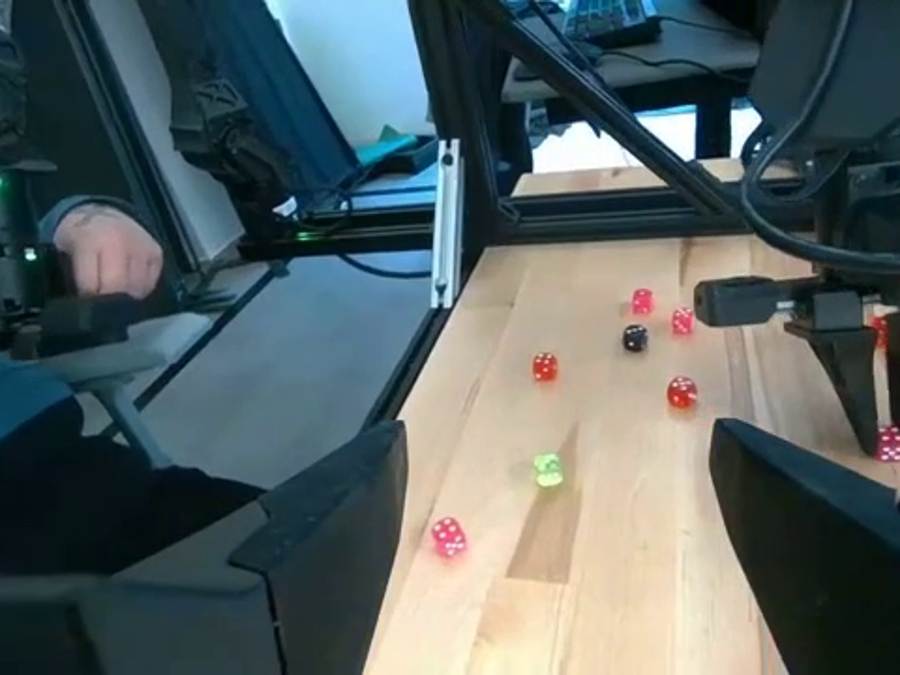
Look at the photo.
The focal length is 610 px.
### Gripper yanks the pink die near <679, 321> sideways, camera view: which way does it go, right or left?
Left.

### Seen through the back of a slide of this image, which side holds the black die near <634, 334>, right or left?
Left.

